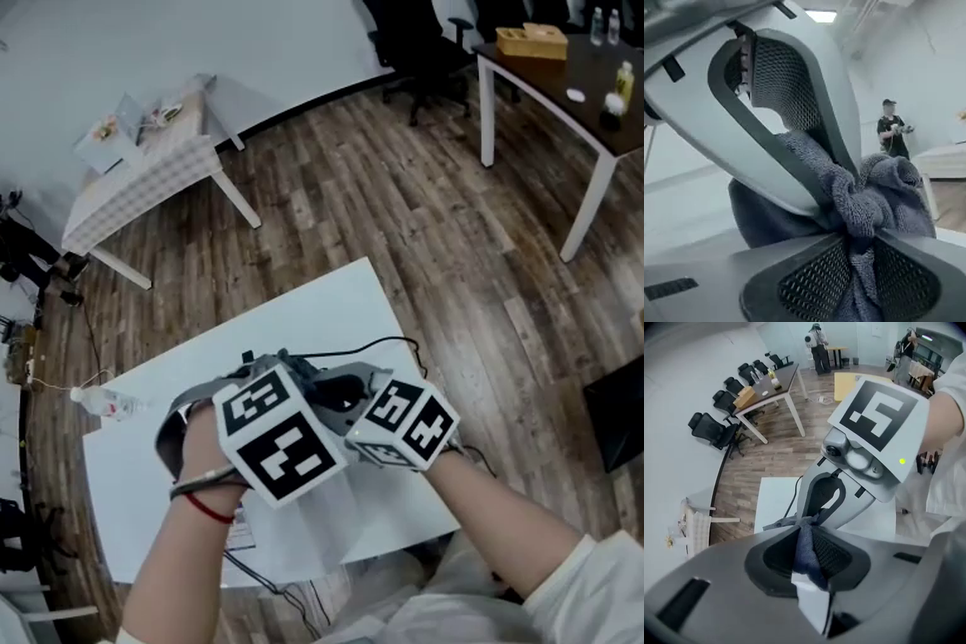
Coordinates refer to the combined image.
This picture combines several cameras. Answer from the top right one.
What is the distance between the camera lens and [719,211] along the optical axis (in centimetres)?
306.0

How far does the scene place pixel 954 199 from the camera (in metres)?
1.668

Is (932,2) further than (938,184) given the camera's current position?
No

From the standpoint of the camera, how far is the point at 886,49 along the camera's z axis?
2692 millimetres

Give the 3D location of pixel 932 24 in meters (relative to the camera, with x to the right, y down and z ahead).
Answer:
(1.669, -1.964, 1.645)

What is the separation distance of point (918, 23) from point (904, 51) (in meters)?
0.541

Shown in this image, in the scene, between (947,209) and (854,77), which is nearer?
(947,209)

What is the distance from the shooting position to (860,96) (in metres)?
3.512

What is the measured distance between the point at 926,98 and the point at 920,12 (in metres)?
1.387

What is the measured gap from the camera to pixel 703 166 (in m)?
3.085

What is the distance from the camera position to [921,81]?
7.174ft

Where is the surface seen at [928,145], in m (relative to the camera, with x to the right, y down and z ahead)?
(2.001, -0.224, 2.438)

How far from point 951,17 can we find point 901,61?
45.12 inches

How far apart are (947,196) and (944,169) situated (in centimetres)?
95.2

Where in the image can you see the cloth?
(858, 250)

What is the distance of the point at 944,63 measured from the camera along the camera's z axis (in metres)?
1.714

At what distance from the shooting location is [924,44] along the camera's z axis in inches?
75.26
